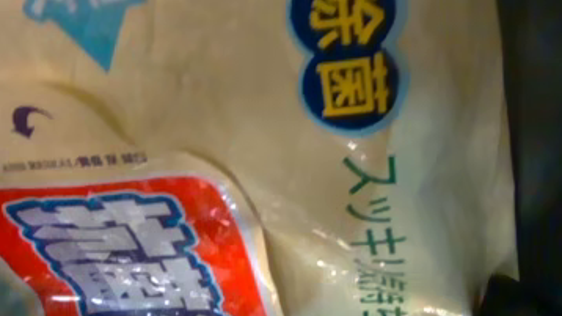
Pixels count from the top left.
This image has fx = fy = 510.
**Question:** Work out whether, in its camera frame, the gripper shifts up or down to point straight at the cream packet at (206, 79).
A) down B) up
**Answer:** B

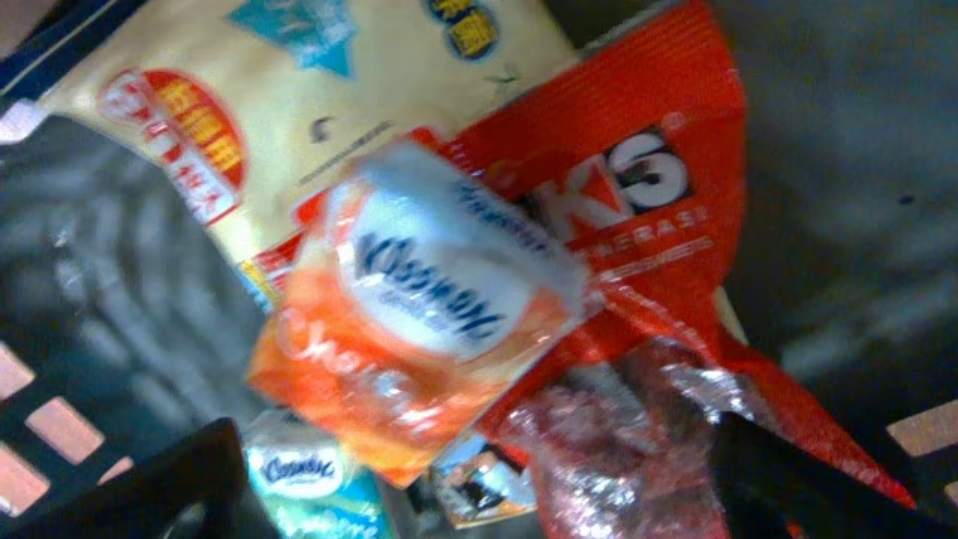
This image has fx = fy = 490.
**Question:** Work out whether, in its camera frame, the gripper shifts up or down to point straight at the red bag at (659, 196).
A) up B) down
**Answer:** A

